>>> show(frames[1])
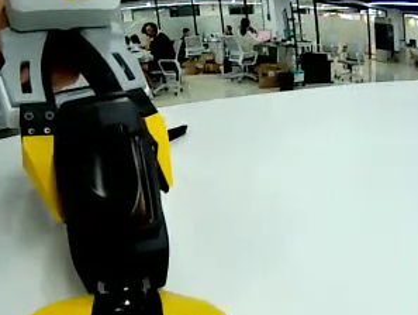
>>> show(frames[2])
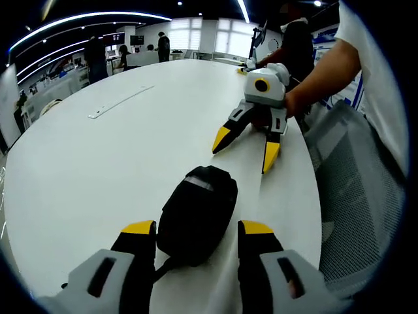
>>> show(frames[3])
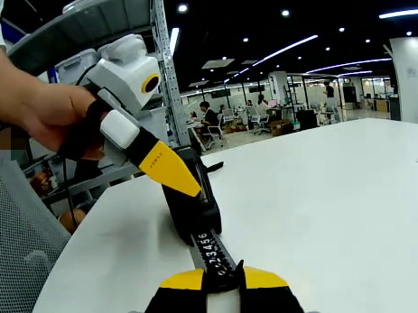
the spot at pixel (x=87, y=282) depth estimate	13 centimeters
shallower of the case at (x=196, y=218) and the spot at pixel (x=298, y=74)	the case at (x=196, y=218)
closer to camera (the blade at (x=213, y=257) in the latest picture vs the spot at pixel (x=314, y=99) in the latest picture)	the blade at (x=213, y=257) in the latest picture
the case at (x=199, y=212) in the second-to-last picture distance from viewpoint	8 centimeters
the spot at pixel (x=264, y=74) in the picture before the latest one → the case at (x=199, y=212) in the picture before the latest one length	22 centimeters
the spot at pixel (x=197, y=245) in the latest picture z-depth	14 centimeters
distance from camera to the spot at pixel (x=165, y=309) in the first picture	9 centimeters
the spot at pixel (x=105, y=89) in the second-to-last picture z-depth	48 centimeters
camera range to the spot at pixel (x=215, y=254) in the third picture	13 centimeters
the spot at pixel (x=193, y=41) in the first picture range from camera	524 centimeters
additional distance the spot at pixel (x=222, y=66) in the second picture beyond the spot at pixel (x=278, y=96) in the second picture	97 centimeters
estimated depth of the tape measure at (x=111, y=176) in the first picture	12 centimeters
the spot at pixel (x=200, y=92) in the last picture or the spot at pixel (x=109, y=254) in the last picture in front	the spot at pixel (x=109, y=254) in the last picture
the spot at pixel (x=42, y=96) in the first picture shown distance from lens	15 centimeters
